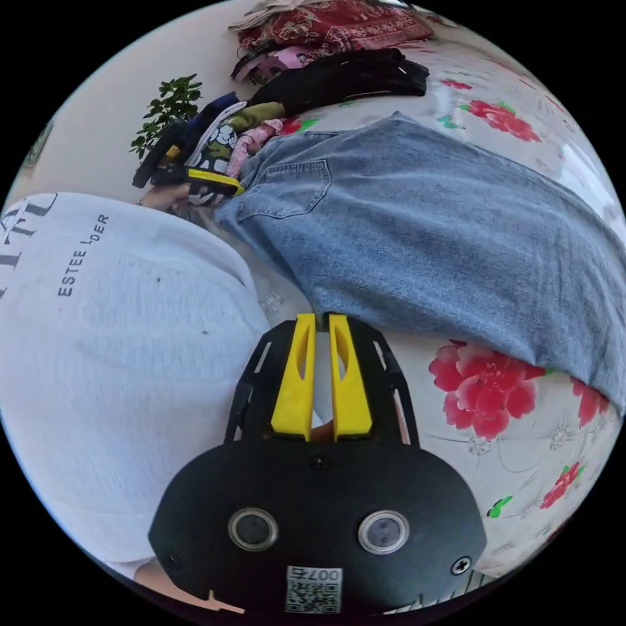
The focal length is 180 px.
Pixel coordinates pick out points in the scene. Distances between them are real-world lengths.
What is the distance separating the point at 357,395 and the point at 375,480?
0.114ft

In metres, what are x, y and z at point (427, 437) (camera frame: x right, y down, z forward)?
(0.101, 0.105, 0.125)

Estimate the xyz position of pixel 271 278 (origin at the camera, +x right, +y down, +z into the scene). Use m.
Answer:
(-0.063, -0.062, 0.262)

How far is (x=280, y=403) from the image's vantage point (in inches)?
2.67

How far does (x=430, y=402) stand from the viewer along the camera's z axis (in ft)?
0.42

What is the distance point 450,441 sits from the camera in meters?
0.11

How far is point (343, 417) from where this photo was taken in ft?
0.20

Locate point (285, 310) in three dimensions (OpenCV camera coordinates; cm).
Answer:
(-4.0, -1.3, 24.6)

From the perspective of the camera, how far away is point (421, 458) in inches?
1.64

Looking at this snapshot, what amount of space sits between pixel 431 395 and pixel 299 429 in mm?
128

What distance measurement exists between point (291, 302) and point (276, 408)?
0.18m

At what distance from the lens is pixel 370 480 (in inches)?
1.50

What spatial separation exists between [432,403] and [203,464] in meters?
0.16

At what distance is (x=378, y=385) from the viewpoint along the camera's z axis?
73 millimetres

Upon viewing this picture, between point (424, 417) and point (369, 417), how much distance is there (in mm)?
112

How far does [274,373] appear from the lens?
80 mm

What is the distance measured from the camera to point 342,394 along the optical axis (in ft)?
0.23
